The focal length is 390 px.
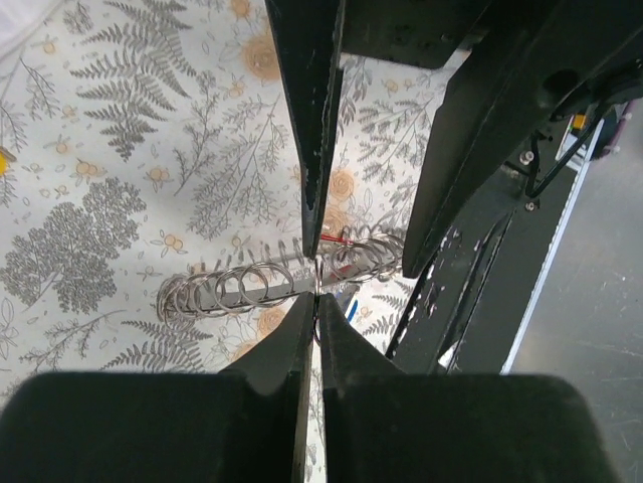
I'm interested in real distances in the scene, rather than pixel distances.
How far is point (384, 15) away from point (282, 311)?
0.941 feet

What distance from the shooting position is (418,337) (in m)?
0.395

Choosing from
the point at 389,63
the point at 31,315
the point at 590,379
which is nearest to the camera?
the point at 31,315

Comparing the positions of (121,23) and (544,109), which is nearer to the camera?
(544,109)

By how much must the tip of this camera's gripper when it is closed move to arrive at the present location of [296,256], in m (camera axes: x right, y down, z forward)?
(-0.022, -0.010, 0.224)

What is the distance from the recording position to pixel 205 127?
0.361 metres

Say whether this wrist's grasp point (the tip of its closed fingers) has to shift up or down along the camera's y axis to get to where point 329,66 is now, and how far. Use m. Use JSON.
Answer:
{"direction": "up", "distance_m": 0.064}

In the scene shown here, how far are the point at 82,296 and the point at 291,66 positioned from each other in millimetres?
319

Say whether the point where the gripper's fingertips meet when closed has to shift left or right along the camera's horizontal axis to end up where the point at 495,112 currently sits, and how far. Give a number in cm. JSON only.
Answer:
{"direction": "right", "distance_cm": 4.7}

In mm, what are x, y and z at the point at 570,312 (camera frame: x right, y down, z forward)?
(275, 74, 433)

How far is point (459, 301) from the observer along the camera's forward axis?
0.406 m

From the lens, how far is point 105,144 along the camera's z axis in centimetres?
34.2

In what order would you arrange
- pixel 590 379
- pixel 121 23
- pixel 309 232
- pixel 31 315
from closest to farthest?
pixel 309 232
pixel 31 315
pixel 121 23
pixel 590 379

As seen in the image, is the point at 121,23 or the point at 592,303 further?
the point at 592,303

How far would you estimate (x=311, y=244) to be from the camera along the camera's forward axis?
0.140 meters

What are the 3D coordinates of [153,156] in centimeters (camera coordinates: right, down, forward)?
(-15.4, -8.1, 35.0)

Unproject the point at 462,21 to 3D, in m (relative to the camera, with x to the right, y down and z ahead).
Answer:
(0.041, -0.066, 0.114)

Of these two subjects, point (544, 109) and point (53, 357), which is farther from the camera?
point (53, 357)

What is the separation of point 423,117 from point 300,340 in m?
0.368

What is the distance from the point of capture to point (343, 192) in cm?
38.6

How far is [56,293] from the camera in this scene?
1.075 ft

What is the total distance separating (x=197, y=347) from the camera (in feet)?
1.147

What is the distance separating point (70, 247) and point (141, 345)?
104 mm

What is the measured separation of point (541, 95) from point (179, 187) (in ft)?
1.045

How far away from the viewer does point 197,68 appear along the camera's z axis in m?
0.362

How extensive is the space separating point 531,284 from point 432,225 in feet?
1.176

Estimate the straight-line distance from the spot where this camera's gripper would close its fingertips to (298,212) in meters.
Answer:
0.233
